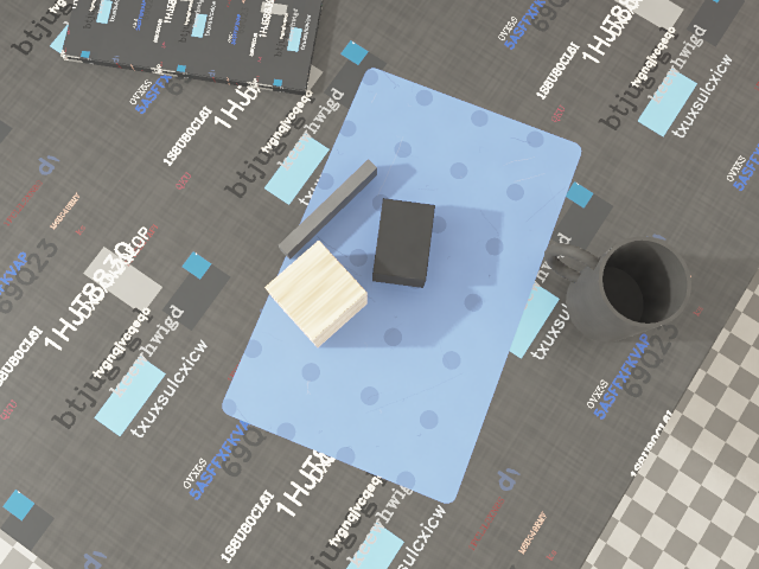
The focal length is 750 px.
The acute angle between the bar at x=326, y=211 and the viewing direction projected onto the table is 42 degrees.
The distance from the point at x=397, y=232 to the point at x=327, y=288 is 7.9 cm.
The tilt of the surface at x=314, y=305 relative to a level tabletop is 0 degrees.
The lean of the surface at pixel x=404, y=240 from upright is 90 degrees.
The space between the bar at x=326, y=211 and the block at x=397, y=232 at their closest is 2.6 cm.
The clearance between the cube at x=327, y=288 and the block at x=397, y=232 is 1.7 cm.
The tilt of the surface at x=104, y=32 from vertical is 90 degrees.
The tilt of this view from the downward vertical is 11 degrees.
